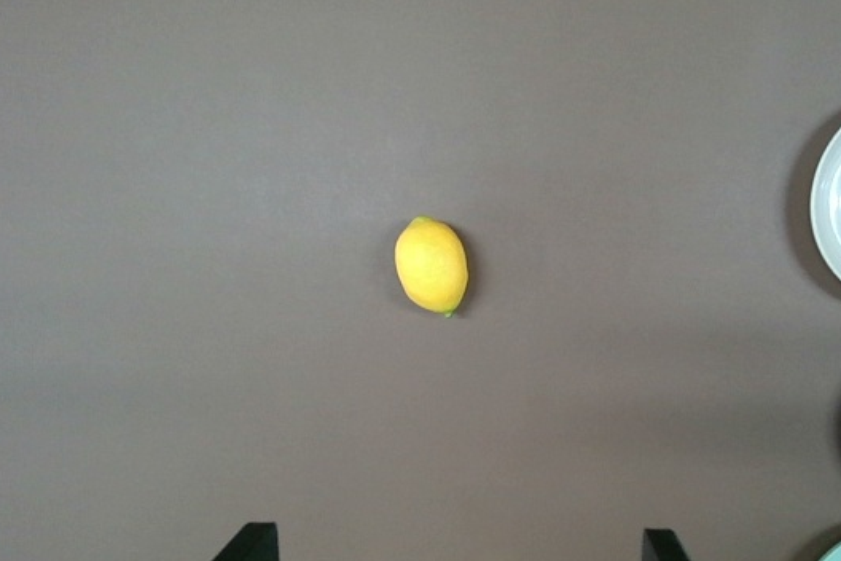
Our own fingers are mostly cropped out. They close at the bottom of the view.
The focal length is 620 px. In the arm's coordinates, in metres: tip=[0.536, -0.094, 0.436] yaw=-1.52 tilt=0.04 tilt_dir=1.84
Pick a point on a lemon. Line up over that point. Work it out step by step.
Lemon: at (430, 265)
Going straight down, the gripper lands at: (507, 346)
Error right in the image ~ -0.064 m
Error up in the image ~ 0.079 m
Image right, in the arm's axes = (cos(yaw), sin(yaw)) = (cos(-1.52), sin(-1.52)) = (0.051, -0.999)
Image up, in the arm's axes = (-sin(yaw), cos(yaw)) = (0.999, 0.051)
Move = error right * image right + error up * image up = -0.064 * (0.051, -0.999) + 0.079 * (0.999, 0.051) = (0.076, 0.068) m
New position = tip + move = (0.536, -0.094) + (0.076, 0.068) = (0.612, -0.026) m
Length of the move = sqrt(0.076**2 + 0.068**2) = 0.102 m
Lined up already (within 0.02 m)? 0.102 >= 0.02, so no
